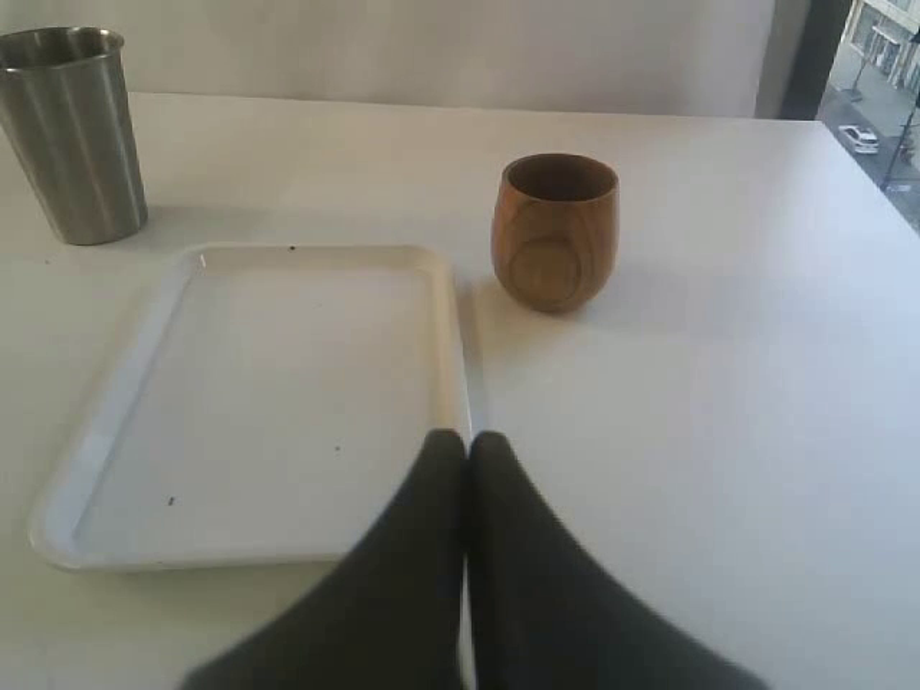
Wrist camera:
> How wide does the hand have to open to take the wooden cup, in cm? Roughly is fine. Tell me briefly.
Looks like 8 centimetres.
